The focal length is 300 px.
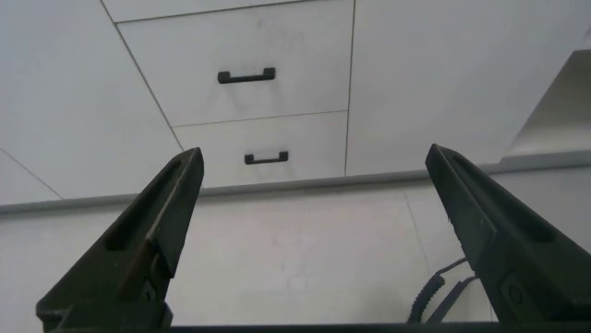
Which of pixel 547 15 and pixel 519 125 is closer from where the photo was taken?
pixel 547 15

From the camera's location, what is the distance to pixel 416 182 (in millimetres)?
878

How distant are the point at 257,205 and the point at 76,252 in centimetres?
50.6

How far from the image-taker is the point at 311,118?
25.05 inches

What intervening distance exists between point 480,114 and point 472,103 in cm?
4.3

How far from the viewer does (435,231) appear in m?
0.783

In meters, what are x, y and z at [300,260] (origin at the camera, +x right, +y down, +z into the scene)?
(0.013, 0.226, 0.763)

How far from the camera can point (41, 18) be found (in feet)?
1.516

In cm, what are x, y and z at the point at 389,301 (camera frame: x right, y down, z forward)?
(21.4, 29.8, 68.8)

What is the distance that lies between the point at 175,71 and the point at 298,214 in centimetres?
48.0

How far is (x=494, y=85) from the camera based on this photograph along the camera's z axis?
59.3 cm

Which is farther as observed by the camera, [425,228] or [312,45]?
[425,228]

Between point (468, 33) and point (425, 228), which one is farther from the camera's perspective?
point (425, 228)

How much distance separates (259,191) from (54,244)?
592 millimetres

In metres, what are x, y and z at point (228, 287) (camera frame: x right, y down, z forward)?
(-0.163, 0.283, 0.733)

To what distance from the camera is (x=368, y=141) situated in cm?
69.4

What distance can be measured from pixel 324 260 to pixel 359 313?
14.4 cm

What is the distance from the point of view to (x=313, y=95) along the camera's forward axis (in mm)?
593

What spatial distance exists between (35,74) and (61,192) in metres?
0.386

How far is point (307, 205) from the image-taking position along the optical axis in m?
0.857

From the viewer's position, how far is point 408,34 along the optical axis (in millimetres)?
507
